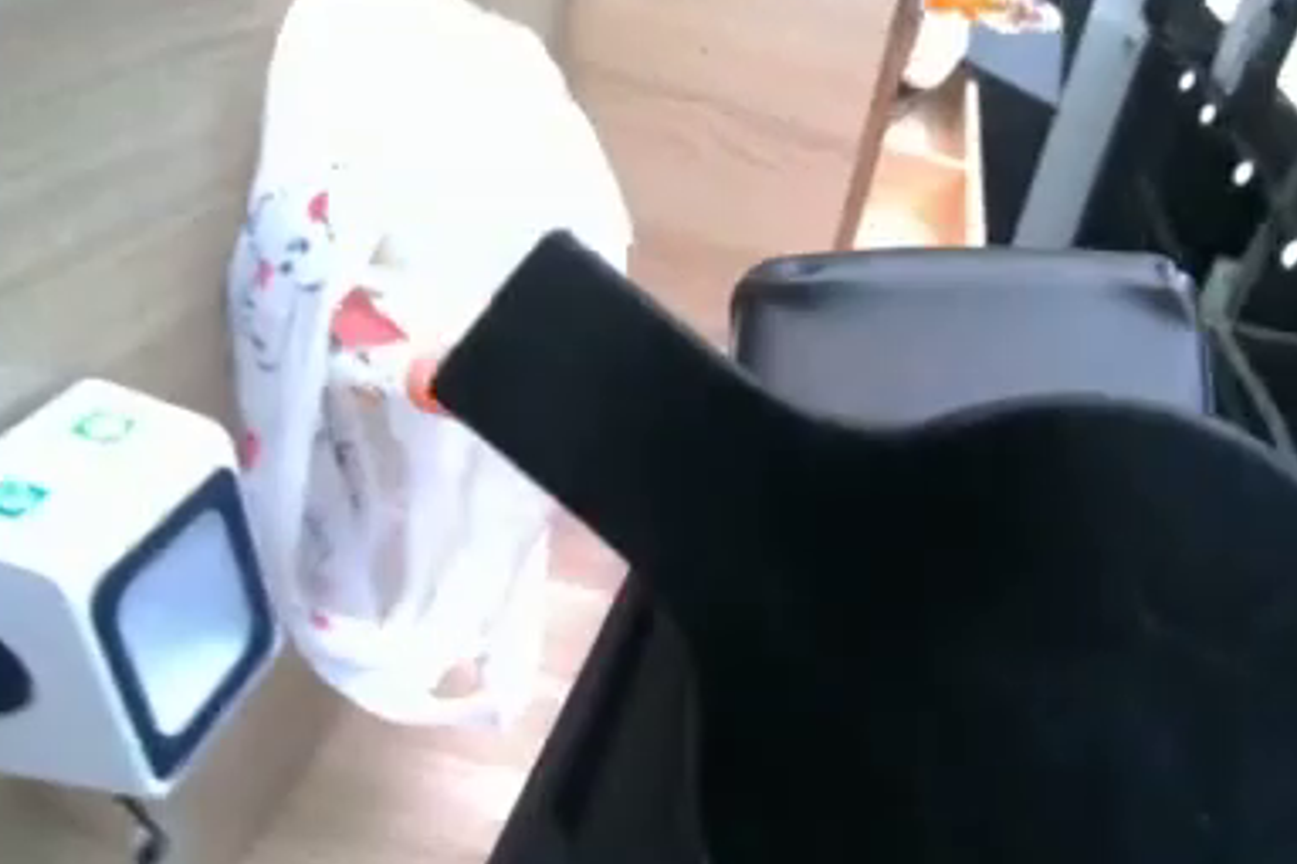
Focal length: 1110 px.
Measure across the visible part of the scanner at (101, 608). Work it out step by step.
Real size ≈ 13.9 cm
Edge pixels: (34, 411), (165, 795)
Size in pixels = √((165 − 34)² + (795 − 411)²) = 406 px
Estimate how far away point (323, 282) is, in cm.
45.2
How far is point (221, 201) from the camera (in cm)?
45.8
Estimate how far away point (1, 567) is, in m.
0.327
